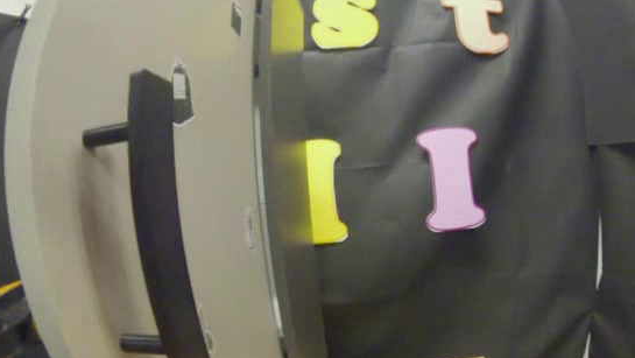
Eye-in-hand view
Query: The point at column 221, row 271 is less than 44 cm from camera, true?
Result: Yes
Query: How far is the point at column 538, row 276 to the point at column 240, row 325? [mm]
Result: Estimated: 905 mm.
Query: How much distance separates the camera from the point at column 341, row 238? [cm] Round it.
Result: 93 cm, roughly.
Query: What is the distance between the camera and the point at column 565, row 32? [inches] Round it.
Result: About 39 in.
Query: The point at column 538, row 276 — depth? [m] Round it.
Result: About 0.87 m from the camera.
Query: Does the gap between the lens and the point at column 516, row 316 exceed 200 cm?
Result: No
